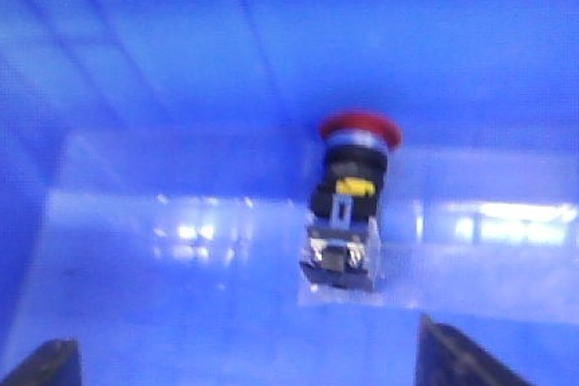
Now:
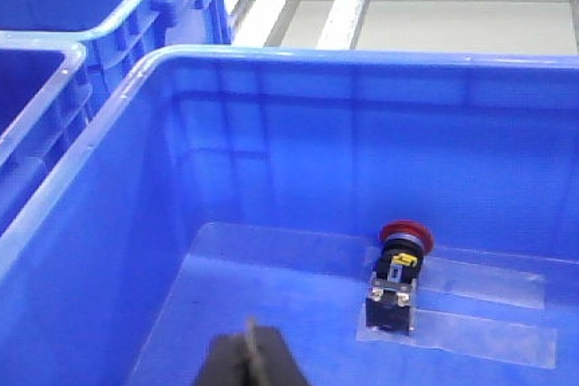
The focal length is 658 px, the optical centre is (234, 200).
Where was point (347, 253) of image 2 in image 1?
[278, 161]
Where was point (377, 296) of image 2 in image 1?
[317, 253]
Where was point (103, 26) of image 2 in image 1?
out of view
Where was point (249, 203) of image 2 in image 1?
[121, 103]
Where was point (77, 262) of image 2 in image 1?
out of view
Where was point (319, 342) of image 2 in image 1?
[246, 316]
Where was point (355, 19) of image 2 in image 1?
out of view
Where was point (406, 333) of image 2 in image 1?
[369, 288]
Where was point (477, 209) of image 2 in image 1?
[468, 74]
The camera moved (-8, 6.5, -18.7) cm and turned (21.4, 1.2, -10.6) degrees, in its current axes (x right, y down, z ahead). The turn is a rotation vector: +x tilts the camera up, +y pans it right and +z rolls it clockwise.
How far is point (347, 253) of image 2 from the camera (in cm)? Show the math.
In image 1: (278, 161)
Lens distortion: small
Without the rotation = (278, 161) rotated by (-21.4, -1.2, 10.6) degrees = (249, 420)
Parallax in y = 420 − 253 = 167 px
Pixels from centre = 420 − 200 = 220 px
Depth = (focal length × move down − pixels from centre × move ahead) ÷ parallax = (658 × 6.5 − 220 × (-18.7)) ÷ 167 = (4277 − (-4114)) ÷ 167 = 8391 ÷ 167 = 50.2 cm
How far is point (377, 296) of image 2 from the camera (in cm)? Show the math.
In image 1: (317, 253)
Lens distortion: small
Without the rotation = (317, 253) rotated by (-21.4, -1.2, 10.6) degrees = (275, 535)
Parallax in y = 535 − 296 = 239 px
Pixels from centre = 535 − 200 = 335 px
Depth = (focal length × move down − pixels from centre × move ahead) ÷ parallax = (658 × 6.5 − 335 × (-18.7)) ÷ 239 = (4277 − (-6264.5)) ÷ 239 = 10541.5 ÷ 239 = 44.1 cm
